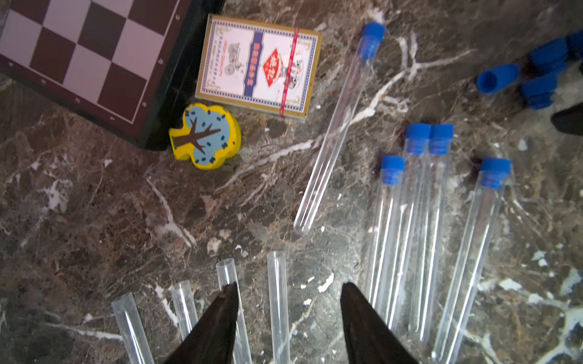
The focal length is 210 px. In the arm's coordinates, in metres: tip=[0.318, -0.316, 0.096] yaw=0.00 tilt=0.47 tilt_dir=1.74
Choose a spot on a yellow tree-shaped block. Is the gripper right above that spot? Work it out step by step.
Yellow tree-shaped block: pixel (205, 137)
Where the gripper would land: (295, 239)
Gap right in the picture ≈ -0.070 m
Gap up in the picture ≈ 0.080 m
Picture right, in the arm's axes = (cos(yaw), sin(yaw)) = (cos(0.00), sin(0.00)) = (1.000, 0.000)
Picture up, in the arm's axes = (-sin(yaw), cos(yaw)) = (0.000, 1.000)
Move = gap right × picture right + gap up × picture up = -0.070 × (1.000, 0.000) + 0.080 × (0.000, 1.000) = (-0.070, 0.080) m
Target = tip + move = (0.318, -0.316) + (-0.070, 0.080) = (0.248, -0.236) m
Distance to move = √((-0.070)² + 0.080²) = 0.106 m
Lined up (within 0.02 m)? 0.106 ≥ 0.02, so no
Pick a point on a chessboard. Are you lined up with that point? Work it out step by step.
Chessboard: pixel (79, 57)
Where the gripper would land: (295, 239)
Gap right in the picture ≈ -0.163 m
Gap up in the picture ≈ 0.137 m
Picture right, in the arm's axes = (cos(yaw), sin(yaw)) = (cos(0.00), sin(0.00)) = (1.000, 0.000)
Picture up, in the arm's axes = (-sin(yaw), cos(yaw)) = (0.000, 1.000)
Move = gap right × picture right + gap up × picture up = -0.163 × (1.000, 0.000) + 0.137 × (0.000, 1.000) = (-0.163, 0.137) m
Target = tip + move = (0.318, -0.316) + (-0.163, 0.137) = (0.155, -0.179) m
Distance to move = √((-0.163)² + 0.137²) = 0.213 m
Lined up (within 0.02 m)? 0.213 ≥ 0.02, so no
